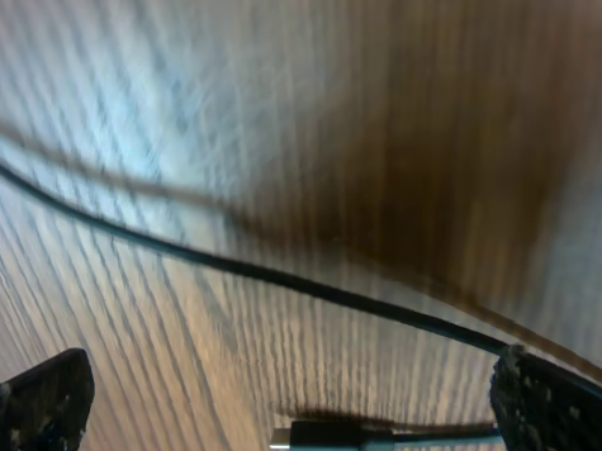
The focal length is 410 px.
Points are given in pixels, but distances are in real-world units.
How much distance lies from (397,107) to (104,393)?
0.15m

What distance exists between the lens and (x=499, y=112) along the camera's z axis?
0.302ft

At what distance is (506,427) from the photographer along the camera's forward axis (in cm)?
8.8

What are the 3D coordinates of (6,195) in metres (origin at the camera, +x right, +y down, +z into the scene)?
(-0.094, -0.009, 0.128)

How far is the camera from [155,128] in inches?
4.30

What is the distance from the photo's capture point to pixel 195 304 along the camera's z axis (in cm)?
13.3

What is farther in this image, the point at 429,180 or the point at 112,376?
the point at 112,376

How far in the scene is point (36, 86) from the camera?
11.1 centimetres

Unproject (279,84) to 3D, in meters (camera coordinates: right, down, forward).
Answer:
(-0.005, -0.034, 0.099)

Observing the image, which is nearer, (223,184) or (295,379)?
(223,184)

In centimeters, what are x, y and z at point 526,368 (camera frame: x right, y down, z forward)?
(4.5, 2.9, 8.2)

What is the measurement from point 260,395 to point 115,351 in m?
0.06

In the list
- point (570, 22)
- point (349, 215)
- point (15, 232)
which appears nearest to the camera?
point (570, 22)

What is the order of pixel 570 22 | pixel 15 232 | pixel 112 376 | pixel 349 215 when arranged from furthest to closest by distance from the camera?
pixel 112 376 > pixel 15 232 > pixel 349 215 > pixel 570 22

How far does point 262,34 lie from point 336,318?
0.08 m

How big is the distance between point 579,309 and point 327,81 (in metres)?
0.09

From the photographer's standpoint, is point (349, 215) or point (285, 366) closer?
point (349, 215)

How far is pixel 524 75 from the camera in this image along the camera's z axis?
0.289 ft

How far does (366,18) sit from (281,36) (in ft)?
0.06

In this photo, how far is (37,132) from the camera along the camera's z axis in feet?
0.38

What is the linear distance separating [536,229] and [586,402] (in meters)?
0.04

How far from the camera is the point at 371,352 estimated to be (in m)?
0.13

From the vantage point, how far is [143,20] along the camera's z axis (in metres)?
0.10
